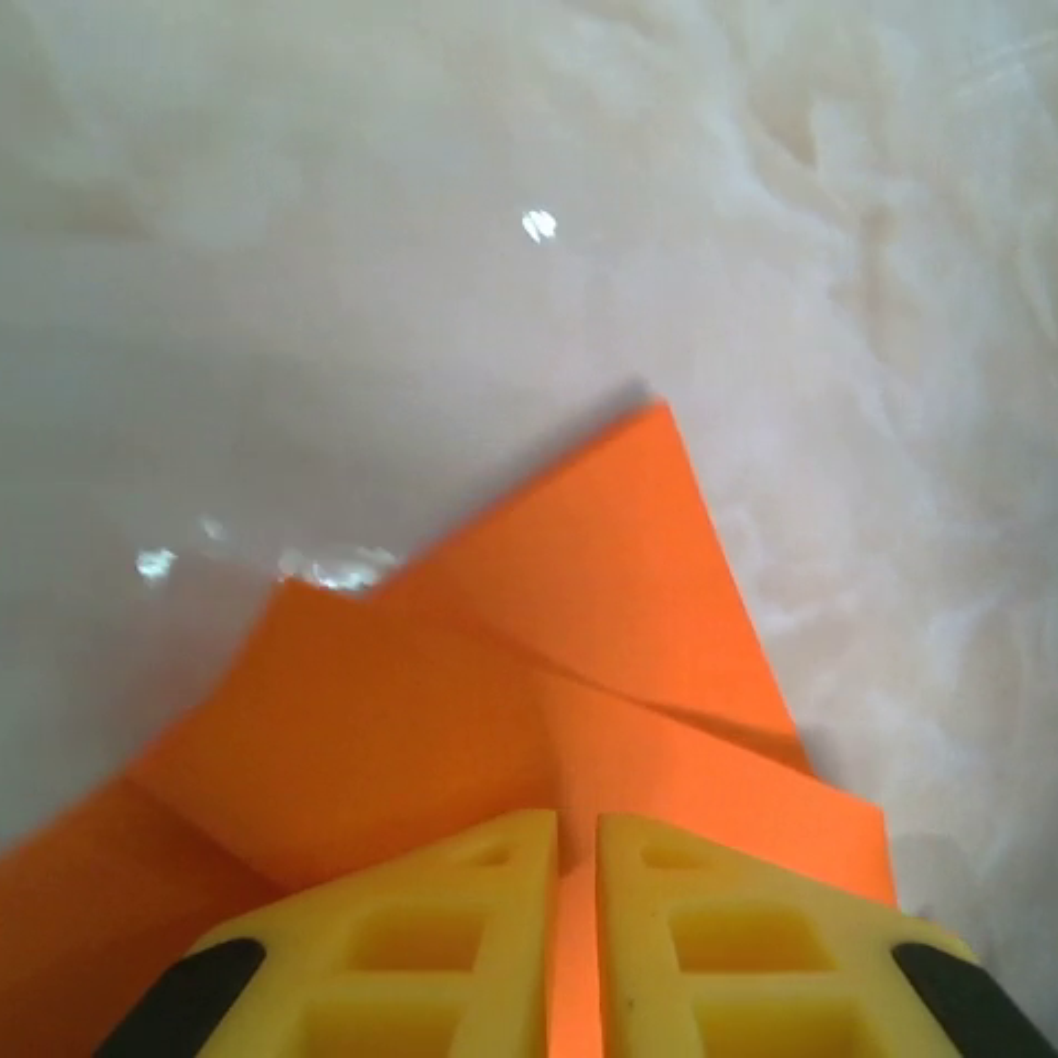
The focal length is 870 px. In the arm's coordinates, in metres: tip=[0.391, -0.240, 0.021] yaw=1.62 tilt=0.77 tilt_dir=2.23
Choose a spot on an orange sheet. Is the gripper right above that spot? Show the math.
Orange sheet: at (355, 717)
Spot straight below the gripper: (558, 843)
Error right in the image ≈ -0.023 m
Error up in the image ≈ 0.018 m
Image right, in the arm's axes = (cos(yaw), sin(yaw)) = (cos(1.62), sin(1.62)) = (-0.049, 0.999)
Image up, in the arm's axes = (-sin(yaw), cos(yaw)) = (-0.999, -0.049)
Move = error right × image right + error up × image up = -0.023 × (-0.049, 0.999) + 0.018 × (-0.999, -0.049) = (-0.017, -0.024) m
Target = tip + move = (0.391, -0.240) + (-0.017, -0.024) = (0.374, -0.264) m
Length of the move = √((-0.017)² + (-0.024)²) = 0.029 m
Lined up (within 0.02 m)? 0.029 ≥ 0.02, so no
